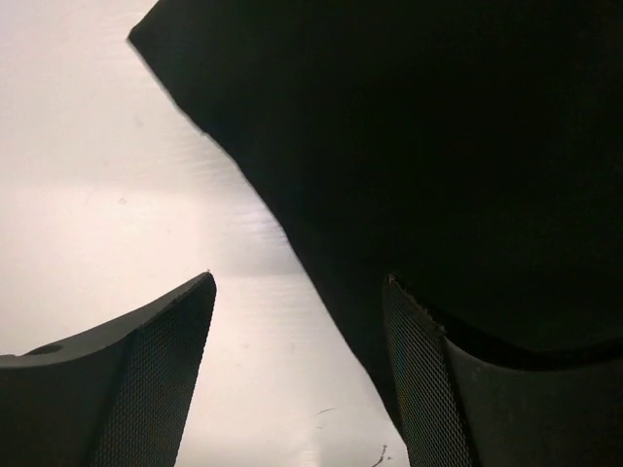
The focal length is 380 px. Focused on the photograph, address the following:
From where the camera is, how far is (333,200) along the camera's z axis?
0.18 meters

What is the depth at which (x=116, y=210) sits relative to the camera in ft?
0.63

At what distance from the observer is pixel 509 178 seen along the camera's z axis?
160mm

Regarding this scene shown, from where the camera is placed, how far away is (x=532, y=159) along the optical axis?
0.15 metres

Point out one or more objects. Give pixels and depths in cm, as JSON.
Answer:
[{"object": "shorts", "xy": [439, 145], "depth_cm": 15.8}]

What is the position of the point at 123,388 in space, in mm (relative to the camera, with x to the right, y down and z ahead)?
(-39, 31, 78)

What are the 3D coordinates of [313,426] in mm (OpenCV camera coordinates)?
(2, 134, 269)

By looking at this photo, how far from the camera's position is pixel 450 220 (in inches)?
6.82

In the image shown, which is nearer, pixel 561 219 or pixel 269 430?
pixel 561 219

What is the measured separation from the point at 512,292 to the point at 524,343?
3.1 cm

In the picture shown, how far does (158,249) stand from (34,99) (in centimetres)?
8.7

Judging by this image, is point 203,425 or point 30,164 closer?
point 30,164

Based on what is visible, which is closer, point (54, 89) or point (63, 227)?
point (54, 89)

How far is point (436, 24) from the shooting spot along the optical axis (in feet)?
0.45

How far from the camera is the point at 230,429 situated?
282 mm

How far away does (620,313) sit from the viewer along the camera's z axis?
7.01 inches

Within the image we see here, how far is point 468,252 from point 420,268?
0.93 inches

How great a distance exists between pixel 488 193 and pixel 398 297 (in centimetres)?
7.6
